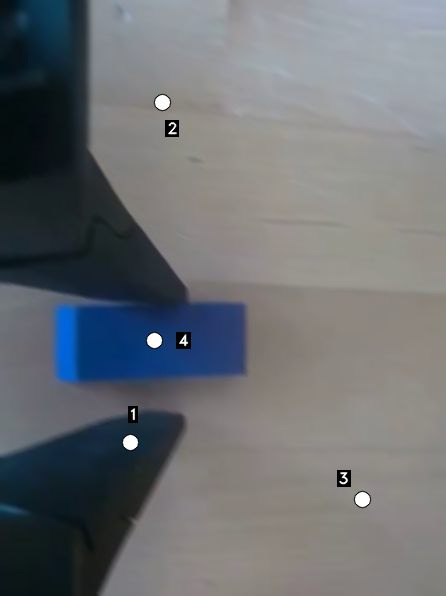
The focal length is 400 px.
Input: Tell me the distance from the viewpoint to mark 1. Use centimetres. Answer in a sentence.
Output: The distance between the lens and mark 1 is 8.5 centimetres.
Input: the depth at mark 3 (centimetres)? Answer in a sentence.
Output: The range from the camera to mark 3 is 10.8 centimetres.
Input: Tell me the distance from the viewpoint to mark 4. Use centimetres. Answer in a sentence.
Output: From the lens, mark 4 is about 9.8 centimetres away.
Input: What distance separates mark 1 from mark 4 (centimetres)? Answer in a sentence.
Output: The Euclidean distance from mark 1 to mark 4 measures 2.4 centimetres.
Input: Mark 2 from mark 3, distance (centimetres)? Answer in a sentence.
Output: The vector from mark 2 to mark 3 has a length of 12.0 centimetres.
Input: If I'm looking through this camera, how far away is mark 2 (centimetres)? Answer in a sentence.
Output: The depth of mark 2 is 10.9 centimetres.
